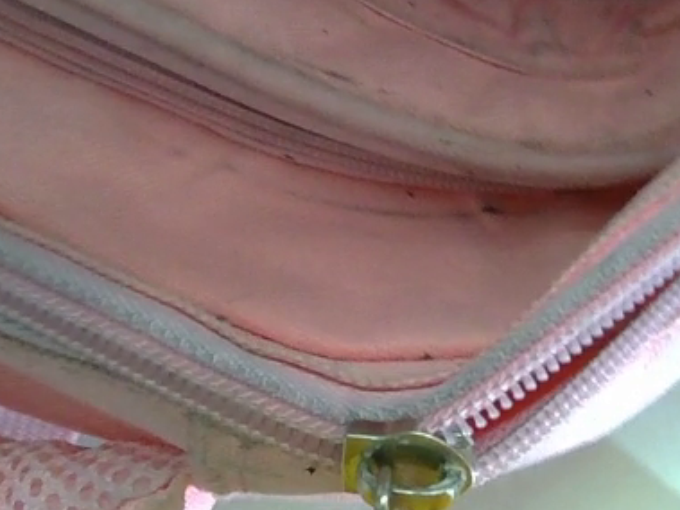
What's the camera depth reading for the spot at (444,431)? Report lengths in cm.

8.3 cm

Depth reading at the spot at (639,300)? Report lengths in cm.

8.8 cm

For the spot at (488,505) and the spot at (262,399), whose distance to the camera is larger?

the spot at (488,505)

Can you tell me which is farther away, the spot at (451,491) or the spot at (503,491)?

the spot at (503,491)

